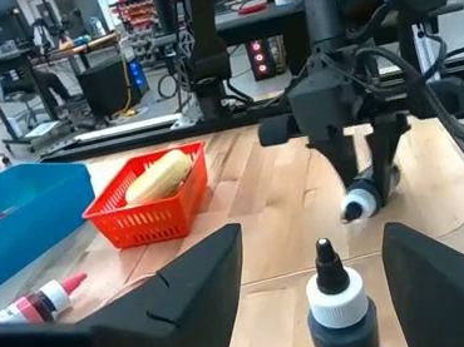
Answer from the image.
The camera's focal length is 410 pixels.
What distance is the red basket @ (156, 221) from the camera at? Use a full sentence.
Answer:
The red basket @ (156, 221) has a depth from the camera of 44.1 cm.
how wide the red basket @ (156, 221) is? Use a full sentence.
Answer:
The width of the red basket @ (156, 221) is 14.1 cm.
